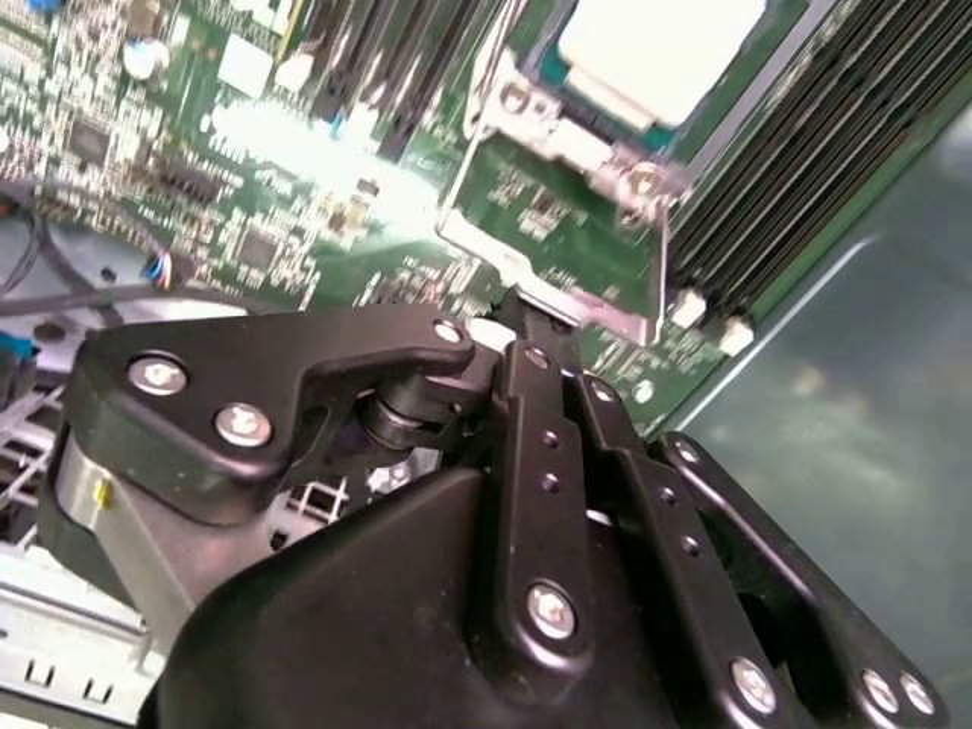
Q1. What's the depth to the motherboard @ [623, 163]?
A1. 181 mm

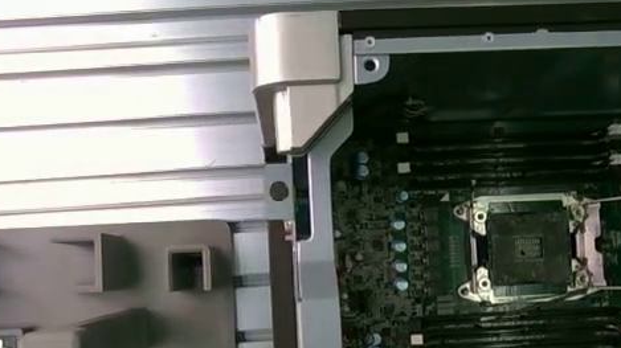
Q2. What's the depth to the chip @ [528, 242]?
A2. 364 mm

